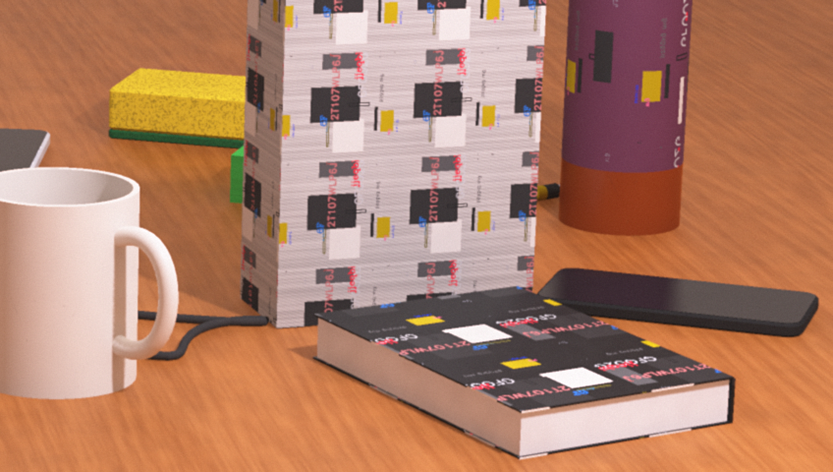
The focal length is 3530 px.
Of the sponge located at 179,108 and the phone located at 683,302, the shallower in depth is the phone.
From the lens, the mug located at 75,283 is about 1.8 meters away.
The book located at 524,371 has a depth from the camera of 1.8 meters.
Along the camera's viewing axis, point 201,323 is 1.9 meters out.
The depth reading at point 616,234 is 2.2 meters.
